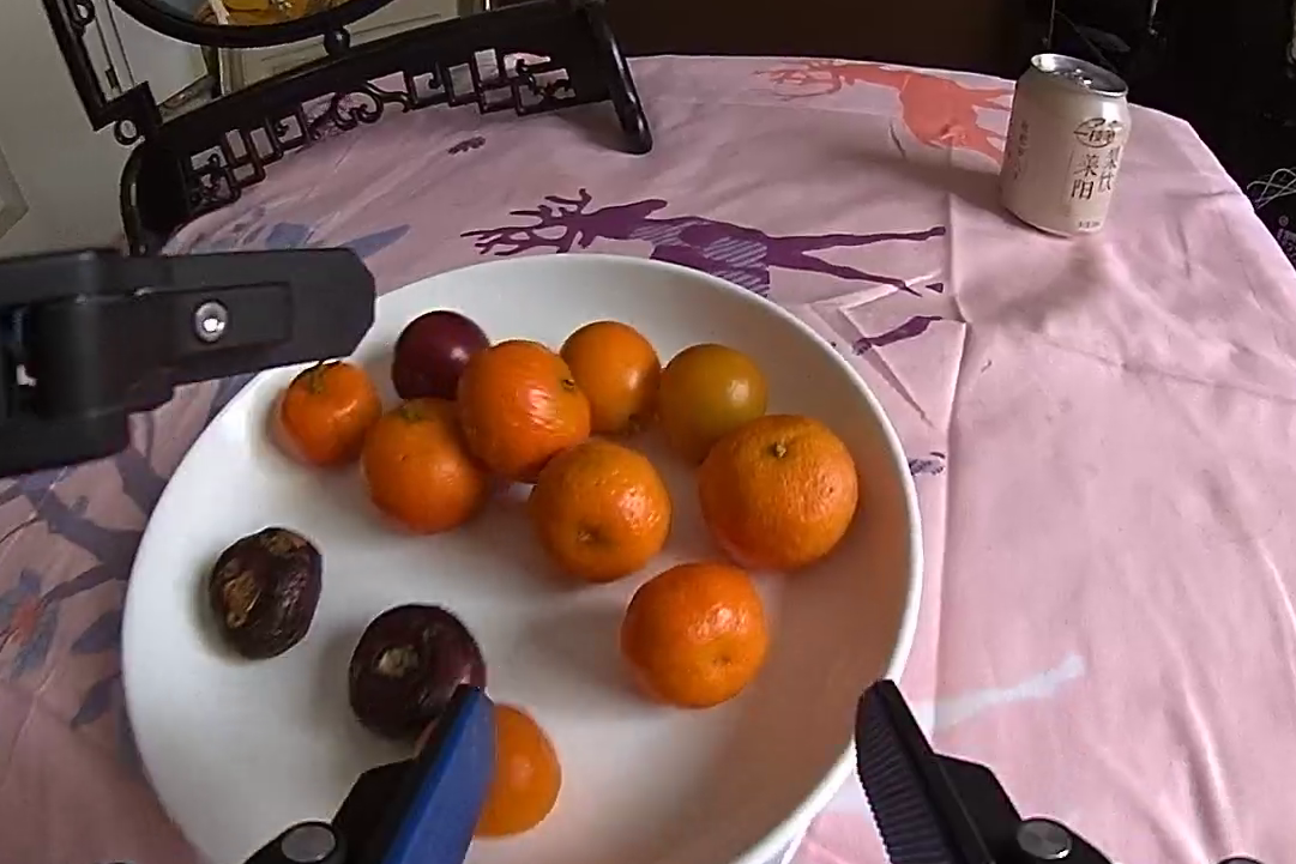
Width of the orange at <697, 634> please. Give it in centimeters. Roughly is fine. 4 centimeters
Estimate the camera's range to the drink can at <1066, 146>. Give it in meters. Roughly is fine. 0.30 meters
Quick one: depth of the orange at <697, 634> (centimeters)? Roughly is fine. 18 centimeters
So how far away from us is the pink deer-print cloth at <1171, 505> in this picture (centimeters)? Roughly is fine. 22 centimeters
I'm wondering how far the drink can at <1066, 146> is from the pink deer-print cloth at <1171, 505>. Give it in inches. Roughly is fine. 8 inches
